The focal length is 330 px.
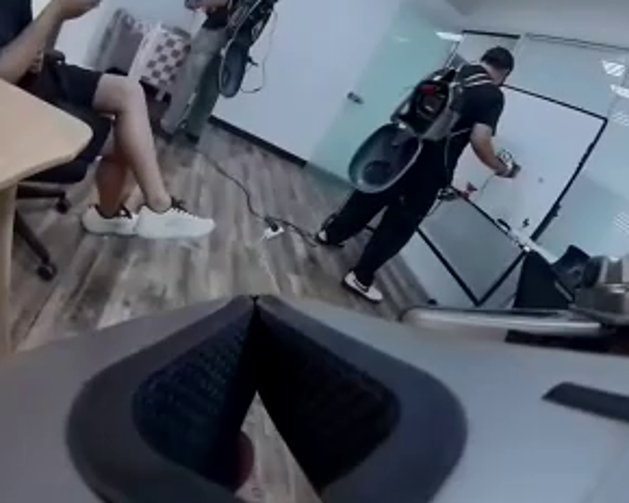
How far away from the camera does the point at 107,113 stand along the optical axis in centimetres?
83.8

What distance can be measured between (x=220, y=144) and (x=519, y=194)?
2.464 meters

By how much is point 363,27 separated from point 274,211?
2.196 metres

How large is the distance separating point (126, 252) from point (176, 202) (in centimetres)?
42.0

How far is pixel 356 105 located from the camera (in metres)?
3.325

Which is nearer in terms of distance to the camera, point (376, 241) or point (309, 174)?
point (376, 241)

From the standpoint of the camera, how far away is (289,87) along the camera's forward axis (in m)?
3.052

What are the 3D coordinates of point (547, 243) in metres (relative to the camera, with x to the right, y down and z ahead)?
(1.345, 0.034, 1.809)

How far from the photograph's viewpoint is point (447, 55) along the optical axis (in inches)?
127.64

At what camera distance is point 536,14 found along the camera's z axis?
222.7 centimetres

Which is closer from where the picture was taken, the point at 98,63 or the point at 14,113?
the point at 14,113

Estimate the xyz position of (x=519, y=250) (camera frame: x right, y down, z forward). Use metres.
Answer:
(1.237, 0.055, 1.945)

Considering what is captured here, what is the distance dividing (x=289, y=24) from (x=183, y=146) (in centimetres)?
164.0

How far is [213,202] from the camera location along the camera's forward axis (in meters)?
2.009

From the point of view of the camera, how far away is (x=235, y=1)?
5.727 feet

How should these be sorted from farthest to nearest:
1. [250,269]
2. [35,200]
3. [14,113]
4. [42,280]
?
[250,269] → [35,200] → [42,280] → [14,113]

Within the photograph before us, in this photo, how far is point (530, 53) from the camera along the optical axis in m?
2.309

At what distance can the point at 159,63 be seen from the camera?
6.336ft

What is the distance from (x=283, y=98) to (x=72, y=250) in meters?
2.661

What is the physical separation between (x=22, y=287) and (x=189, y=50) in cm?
200.6

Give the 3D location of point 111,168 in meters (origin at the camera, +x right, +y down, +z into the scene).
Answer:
(-0.695, -0.253, 0.968)

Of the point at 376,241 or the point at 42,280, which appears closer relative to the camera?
the point at 42,280

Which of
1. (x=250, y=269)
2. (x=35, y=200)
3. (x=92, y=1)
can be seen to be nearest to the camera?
(x=92, y=1)
